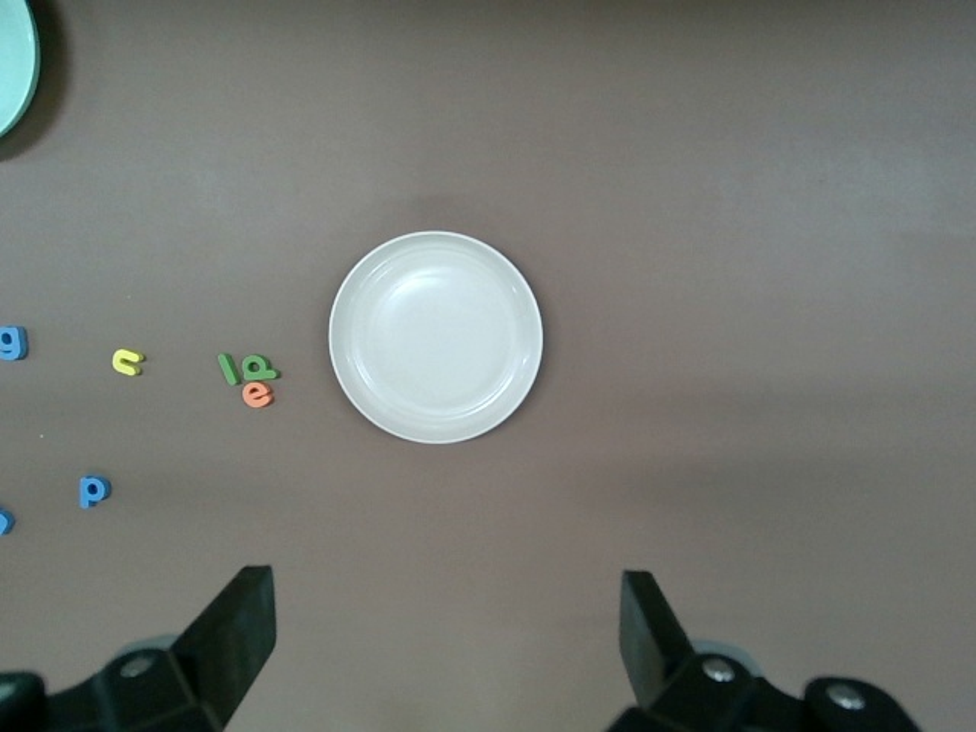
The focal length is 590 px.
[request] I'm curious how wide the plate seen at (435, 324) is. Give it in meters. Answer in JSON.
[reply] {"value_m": 0.200}
